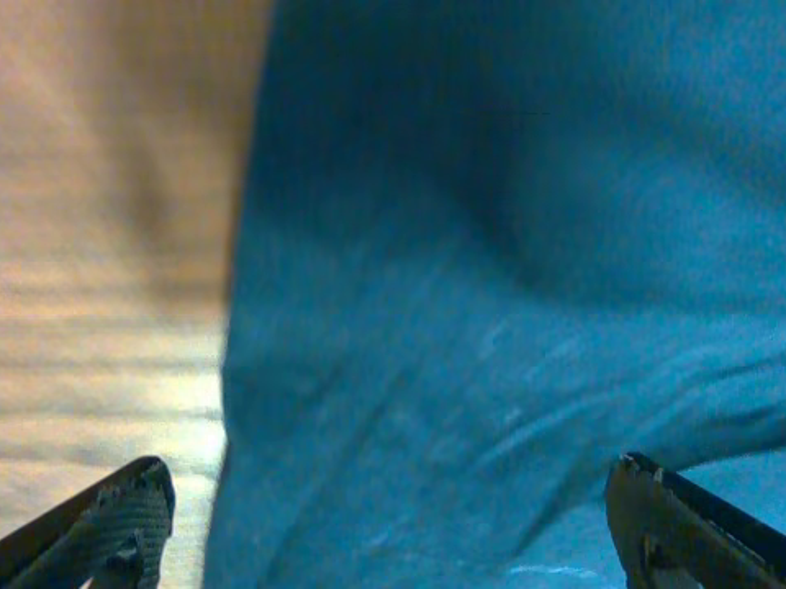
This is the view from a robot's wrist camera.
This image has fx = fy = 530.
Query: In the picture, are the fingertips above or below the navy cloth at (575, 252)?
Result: Below
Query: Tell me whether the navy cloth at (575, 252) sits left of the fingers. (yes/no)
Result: No
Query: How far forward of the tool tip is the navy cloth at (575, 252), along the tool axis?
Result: 6.4cm
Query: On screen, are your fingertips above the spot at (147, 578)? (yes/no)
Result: Yes
